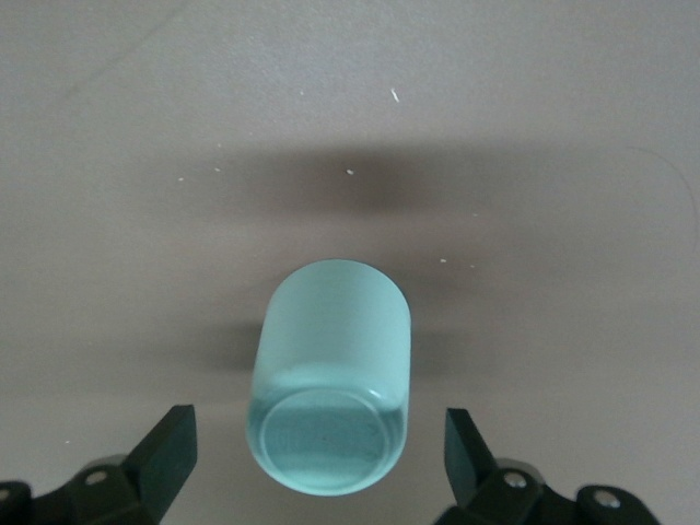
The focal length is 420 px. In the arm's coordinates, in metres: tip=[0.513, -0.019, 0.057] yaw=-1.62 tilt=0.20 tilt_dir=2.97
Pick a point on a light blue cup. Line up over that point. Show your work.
Light blue cup: at (329, 404)
Going straight down, the gripper lands at: (324, 418)
Offset right in the picture ≈ 0.004 m
Offset up in the picture ≈ 0.023 m
Picture right, in the arm's axes = (cos(yaw), sin(yaw)) = (cos(-1.62), sin(-1.62)) = (-0.049, -0.999)
Picture up, in the arm's axes = (-sin(yaw), cos(yaw)) = (0.999, -0.049)
Move = offset right × picture right + offset up × picture up = 0.004 × (-0.049, -0.999) + 0.023 × (0.999, -0.049) = (0.023, -0.005) m
New position = tip + move = (0.513, -0.019) + (0.023, -0.005) = (0.536, -0.024) m
Length of the move = √(0.023² + (-0.005)²) = 0.024 m
Already lined up (within 0.02 m)? 0.024 ≥ 0.02, so no
